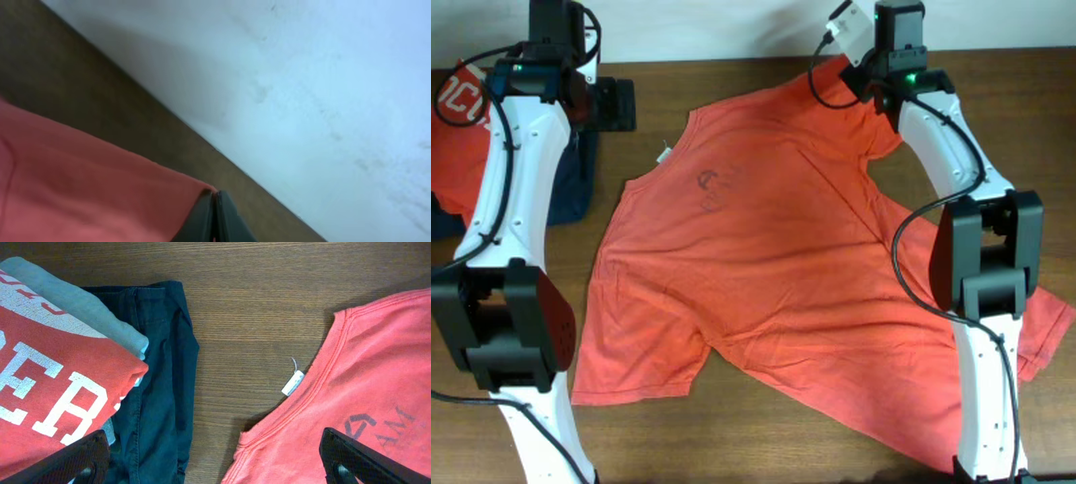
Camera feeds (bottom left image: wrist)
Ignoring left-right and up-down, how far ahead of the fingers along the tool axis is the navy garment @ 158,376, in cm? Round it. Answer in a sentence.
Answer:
Along where the gripper points, the separation between its tips and the navy garment @ 158,376 is 14 centimeters.
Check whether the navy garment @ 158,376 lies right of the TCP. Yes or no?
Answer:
No
